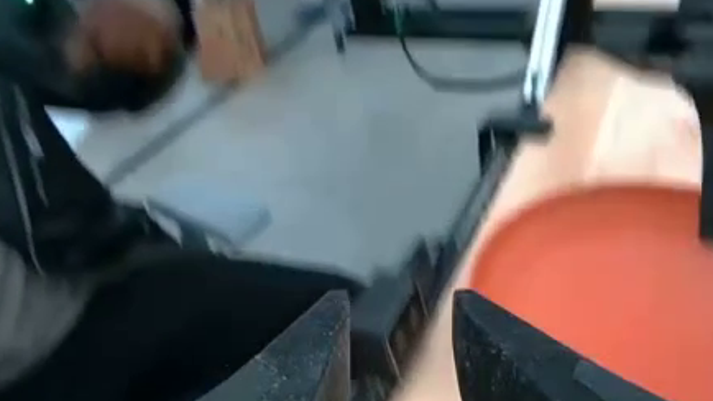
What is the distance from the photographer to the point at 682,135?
1.380 feet

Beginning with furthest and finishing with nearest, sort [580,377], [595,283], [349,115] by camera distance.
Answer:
[349,115], [595,283], [580,377]

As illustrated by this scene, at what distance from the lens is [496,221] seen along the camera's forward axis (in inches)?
15.20

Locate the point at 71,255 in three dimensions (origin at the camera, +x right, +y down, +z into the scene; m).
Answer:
(-0.303, 0.059, 0.563)

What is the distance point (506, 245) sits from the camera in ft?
1.093

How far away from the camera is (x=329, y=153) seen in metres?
2.028

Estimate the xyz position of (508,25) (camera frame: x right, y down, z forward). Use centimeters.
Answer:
(17.3, -19.9, 61.1)

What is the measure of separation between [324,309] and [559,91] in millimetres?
476

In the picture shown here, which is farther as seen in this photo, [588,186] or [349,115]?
[349,115]

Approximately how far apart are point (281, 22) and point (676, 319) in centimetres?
312.7

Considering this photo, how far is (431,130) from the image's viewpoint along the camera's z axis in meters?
2.019

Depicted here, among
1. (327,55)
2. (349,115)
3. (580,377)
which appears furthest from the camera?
(327,55)

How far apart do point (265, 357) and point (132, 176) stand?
2.312 metres

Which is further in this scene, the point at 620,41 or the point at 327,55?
the point at 327,55

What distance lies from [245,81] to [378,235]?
1.455 m

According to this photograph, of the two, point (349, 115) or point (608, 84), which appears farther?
point (349, 115)

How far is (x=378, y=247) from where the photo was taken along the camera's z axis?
5.159 feet

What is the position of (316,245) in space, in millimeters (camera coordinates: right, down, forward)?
(-123, 139, 1626)

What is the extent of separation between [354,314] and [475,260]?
0.085m

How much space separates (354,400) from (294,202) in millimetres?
1546

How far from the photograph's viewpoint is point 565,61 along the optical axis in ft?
1.802

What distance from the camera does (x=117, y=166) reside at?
2.281m

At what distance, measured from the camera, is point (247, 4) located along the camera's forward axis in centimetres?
265.3
